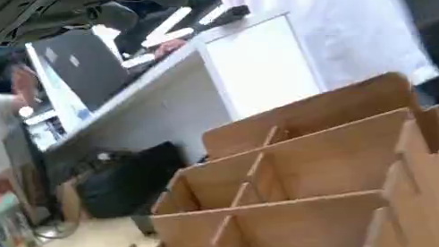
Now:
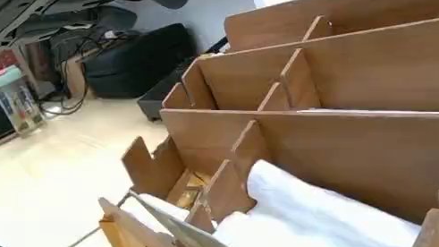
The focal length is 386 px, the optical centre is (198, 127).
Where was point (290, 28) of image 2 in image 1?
[255, 137]
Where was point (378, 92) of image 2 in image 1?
[328, 182]
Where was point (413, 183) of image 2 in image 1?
out of view
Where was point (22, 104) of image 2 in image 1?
[17, 230]
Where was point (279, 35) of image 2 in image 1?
[247, 144]
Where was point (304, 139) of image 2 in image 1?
[271, 226]
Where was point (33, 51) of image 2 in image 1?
[28, 177]
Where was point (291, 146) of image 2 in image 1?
[262, 234]
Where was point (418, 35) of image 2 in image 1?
[345, 134]
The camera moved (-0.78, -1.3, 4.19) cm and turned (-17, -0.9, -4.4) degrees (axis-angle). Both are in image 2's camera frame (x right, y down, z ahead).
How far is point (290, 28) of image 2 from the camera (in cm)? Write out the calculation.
Match in image 1: (255, 137)
Lens distortion: small
Corrected for the turn = (255, 137) rotated by (17, 0.9, 4.4) degrees = (267, 25)
Shift in x = 267 - 290 = -23 px
Pixels from centre = 267 - 198 = 69 px
Depth = (focal length · move right - pixels from centre · move ahead) / shift = (386 · (-0.78) - 69 · 4.19) / (-23) = (-301.08 - 289.11) / (-23) = -590.19 / (-23) = 25.7 cm
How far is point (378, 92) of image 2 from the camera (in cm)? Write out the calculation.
Match in image 1: (328, 182)
Lens distortion: small
Corrected for the turn = (328, 182) rotated by (17, 0.9, 4.4) degrees = (334, 77)
Shift in x = 334 - 378 = -44 px
Pixels from centre = 334 - 198 = 136 px
Depth = (focal length · move right - pixels from centre · move ahead) / shift = (386 · (-0.78) - 136 · 4.19) / (-44) = (-301.08 - 569.84) / (-44) = -870.92 / (-44) = 19.8 cm
